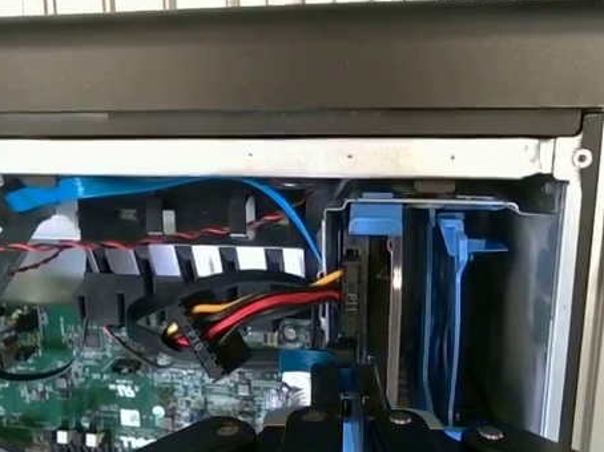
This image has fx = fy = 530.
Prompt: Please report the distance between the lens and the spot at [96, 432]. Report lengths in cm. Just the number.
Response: 35.1

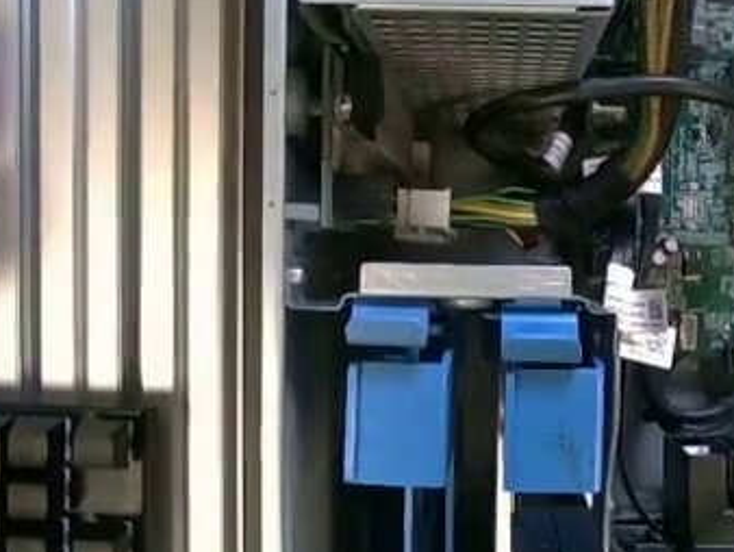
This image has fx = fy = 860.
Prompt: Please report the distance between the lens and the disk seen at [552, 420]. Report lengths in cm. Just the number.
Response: 17.6

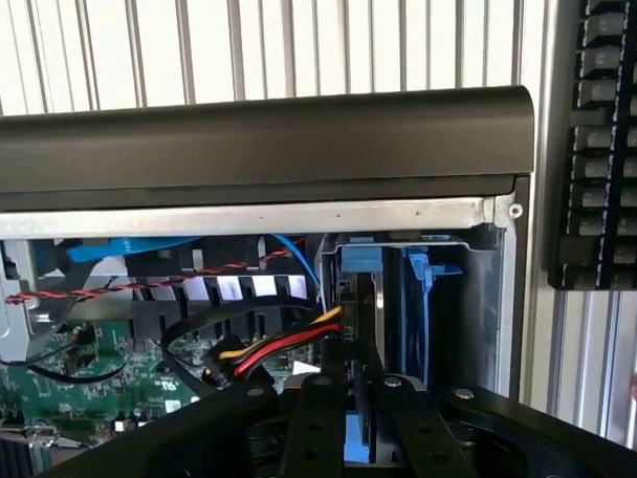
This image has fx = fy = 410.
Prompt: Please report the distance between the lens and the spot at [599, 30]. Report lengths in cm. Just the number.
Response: 25.2

